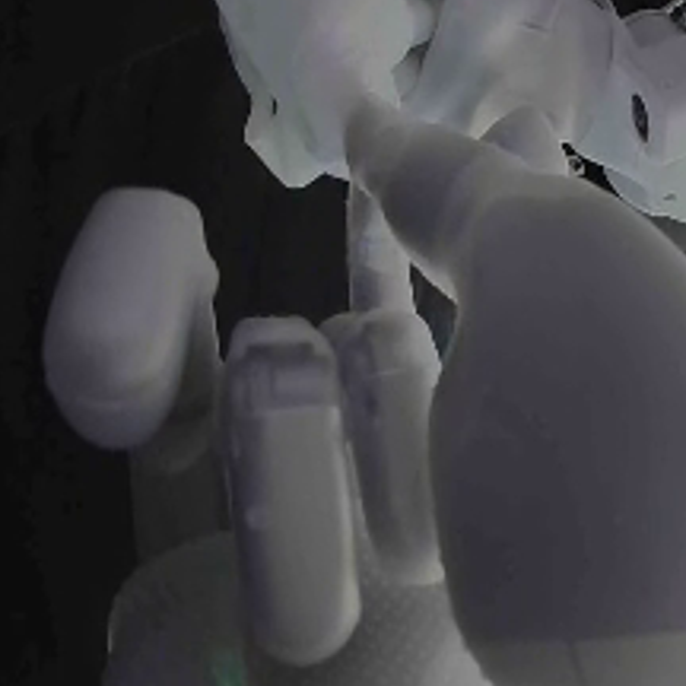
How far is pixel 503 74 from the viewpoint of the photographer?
172 mm

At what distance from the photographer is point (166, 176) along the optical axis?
640mm

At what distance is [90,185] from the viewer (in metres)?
0.542

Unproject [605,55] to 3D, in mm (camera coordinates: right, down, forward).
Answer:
(120, -110, 156)

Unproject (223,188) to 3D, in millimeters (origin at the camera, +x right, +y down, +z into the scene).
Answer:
(-220, -213, 747)

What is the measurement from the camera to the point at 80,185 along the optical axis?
52.9 centimetres

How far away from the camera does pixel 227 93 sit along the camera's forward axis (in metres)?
0.692

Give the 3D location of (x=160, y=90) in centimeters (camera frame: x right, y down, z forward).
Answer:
(-29.1, -29.0, 58.8)

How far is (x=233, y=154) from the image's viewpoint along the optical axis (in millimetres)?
741

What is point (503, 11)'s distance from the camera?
5.97 inches

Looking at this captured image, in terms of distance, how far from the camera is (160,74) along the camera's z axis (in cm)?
57.9

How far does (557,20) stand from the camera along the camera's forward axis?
0.153 meters
